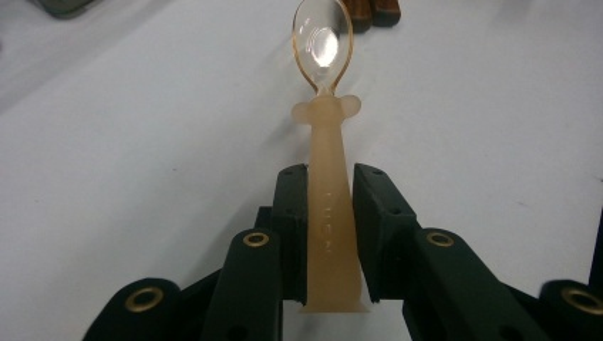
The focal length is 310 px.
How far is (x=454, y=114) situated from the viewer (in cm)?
15.3

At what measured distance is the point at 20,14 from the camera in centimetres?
16.0

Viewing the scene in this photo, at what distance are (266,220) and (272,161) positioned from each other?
0.057m

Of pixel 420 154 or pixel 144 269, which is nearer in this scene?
pixel 144 269

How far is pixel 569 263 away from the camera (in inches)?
4.94

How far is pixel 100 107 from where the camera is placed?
141mm

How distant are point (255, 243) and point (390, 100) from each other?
0.114m

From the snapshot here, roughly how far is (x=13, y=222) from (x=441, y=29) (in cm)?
22.5

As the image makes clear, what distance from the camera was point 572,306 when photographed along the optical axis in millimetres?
53

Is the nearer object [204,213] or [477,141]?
[204,213]

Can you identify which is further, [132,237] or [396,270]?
[132,237]

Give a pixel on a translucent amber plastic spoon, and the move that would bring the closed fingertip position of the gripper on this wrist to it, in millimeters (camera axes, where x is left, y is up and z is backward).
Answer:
(329, 206), offset (2, -3, 27)

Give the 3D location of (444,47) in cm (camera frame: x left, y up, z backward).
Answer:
(-8.0, 6.9, -17.1)

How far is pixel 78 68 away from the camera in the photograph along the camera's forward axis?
149 millimetres

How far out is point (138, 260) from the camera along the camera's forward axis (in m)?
0.115

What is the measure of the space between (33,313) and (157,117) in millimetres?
86

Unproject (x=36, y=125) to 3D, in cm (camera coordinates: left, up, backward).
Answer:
(11.7, 2.0, -13.5)

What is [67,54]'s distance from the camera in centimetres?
15.2
